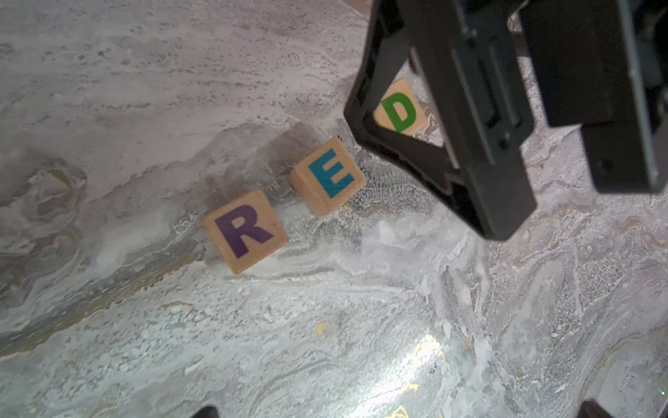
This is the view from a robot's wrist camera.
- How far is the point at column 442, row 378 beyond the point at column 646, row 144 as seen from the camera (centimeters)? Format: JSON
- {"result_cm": 16.4}
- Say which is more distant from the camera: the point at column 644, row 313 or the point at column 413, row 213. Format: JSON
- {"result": "point at column 644, row 313"}
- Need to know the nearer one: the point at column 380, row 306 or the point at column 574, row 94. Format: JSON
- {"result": "point at column 574, row 94"}
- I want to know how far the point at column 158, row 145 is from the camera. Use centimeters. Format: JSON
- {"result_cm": 20.6}
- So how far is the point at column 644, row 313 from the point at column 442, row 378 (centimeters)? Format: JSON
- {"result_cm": 21.3}
